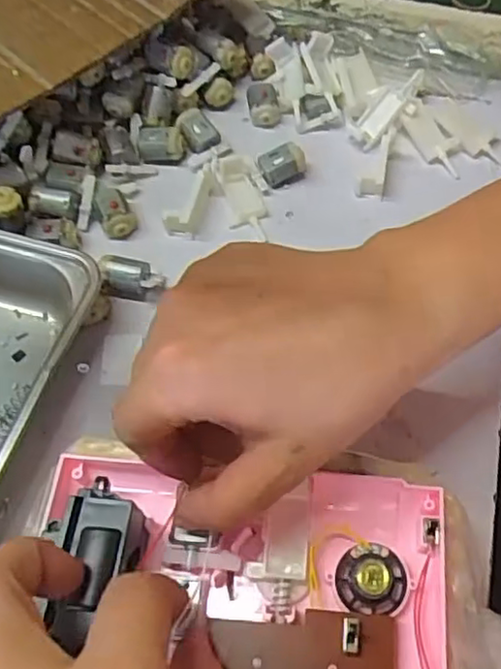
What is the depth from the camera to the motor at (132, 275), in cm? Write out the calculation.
Edges: (101, 273), (166, 286)
Real size across the line of sight: about 3.7 cm
Size in the image = sqrt((166 - 101)^2 + (286 - 273)^2) = 66 px
Focal length: about 650 px
Depth = focal length * real size / size in the image = 650 * 3.7 / 66 = 36.4 cm
